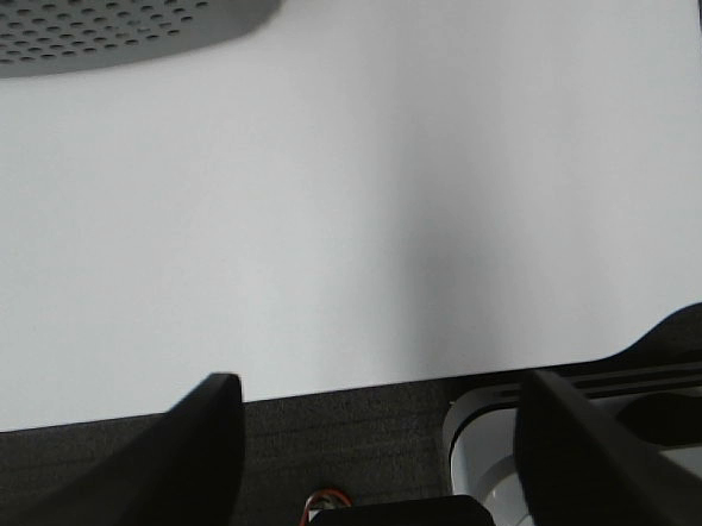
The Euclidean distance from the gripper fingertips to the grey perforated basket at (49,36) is 24 centimeters.
